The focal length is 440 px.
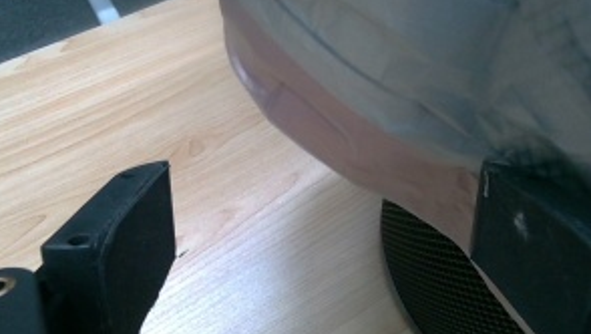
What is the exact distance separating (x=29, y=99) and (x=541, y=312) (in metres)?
0.365

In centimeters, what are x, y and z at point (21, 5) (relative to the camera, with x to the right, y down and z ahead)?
(-97.9, -57.7, 150.9)

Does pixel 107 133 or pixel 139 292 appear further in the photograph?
pixel 107 133

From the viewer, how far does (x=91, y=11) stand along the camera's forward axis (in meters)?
1.473

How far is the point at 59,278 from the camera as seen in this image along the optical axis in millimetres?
68

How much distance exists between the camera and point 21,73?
0.349 meters

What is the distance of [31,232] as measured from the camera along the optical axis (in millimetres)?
263

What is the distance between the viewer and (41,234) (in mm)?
262

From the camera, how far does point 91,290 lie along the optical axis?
0.225 feet

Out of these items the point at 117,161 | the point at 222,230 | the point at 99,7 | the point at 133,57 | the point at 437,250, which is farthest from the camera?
the point at 99,7

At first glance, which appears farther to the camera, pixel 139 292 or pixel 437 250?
pixel 437 250

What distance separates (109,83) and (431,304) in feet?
0.917

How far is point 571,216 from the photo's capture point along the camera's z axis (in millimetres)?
73

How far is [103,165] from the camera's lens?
29.1 centimetres

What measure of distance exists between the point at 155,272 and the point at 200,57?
0.936ft

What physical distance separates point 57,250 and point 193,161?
0.226m

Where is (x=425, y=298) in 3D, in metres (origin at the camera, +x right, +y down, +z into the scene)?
(0.062, 0.064, 0.213)

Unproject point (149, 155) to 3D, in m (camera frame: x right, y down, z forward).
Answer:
(-0.100, -0.007, 0.295)

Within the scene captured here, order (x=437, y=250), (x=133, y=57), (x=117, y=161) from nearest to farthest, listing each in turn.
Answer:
1. (x=437, y=250)
2. (x=117, y=161)
3. (x=133, y=57)

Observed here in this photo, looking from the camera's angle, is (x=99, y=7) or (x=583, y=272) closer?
(x=583, y=272)

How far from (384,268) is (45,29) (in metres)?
1.564

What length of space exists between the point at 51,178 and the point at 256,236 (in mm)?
148

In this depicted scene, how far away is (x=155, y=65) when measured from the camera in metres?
0.348
